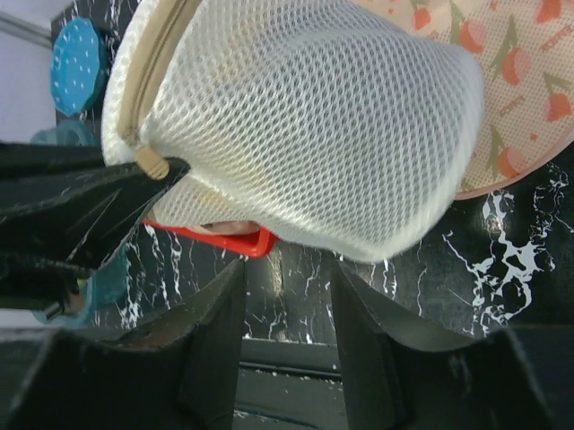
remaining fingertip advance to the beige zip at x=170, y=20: 3 in
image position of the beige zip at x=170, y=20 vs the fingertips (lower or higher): higher
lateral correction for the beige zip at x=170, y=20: left
